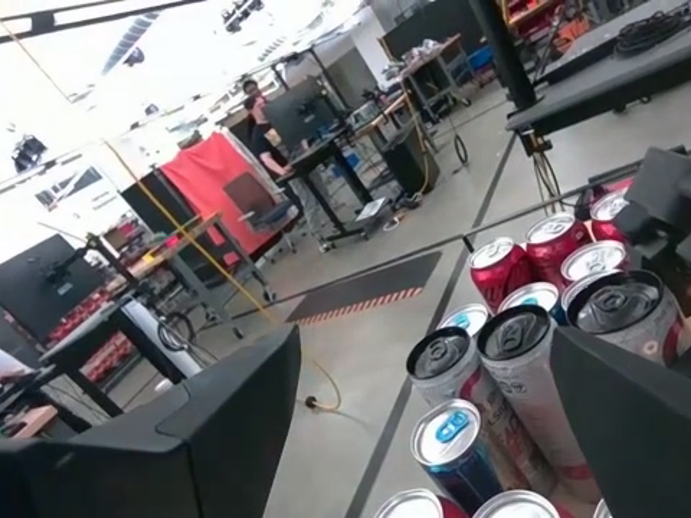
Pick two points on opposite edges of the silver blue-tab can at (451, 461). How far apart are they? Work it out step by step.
Real size ≈ 4.0 cm
Edge pixels: (430, 477), (481, 440)
Apparent size = √((481 − 430)² + (477 − 440)²) = 63 px
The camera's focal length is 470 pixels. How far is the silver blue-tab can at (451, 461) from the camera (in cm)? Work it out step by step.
Depth = focal length × real size / apparent size = 470 × 4.0 / 63 = 29.8 cm
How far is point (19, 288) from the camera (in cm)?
251.9
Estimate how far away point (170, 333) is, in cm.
322.4
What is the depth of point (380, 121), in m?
4.683
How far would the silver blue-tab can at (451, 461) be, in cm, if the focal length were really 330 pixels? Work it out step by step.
Depth = focal length × real size / apparent size = 330 × 4.0 / 63 = 21.0 cm
